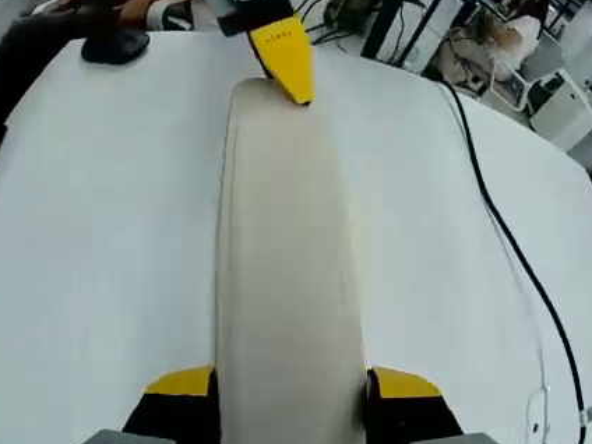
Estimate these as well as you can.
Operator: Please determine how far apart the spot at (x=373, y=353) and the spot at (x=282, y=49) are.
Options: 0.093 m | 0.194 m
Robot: 0.194 m
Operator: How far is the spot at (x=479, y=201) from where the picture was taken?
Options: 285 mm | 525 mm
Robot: 285 mm
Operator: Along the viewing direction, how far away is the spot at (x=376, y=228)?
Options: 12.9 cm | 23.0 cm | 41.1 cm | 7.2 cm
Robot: 23.0 cm
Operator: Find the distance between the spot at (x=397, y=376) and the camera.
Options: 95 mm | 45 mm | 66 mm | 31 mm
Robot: 95 mm
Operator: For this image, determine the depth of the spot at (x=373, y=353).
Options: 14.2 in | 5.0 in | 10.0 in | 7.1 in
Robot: 7.1 in
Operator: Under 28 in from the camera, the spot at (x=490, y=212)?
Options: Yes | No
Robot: Yes
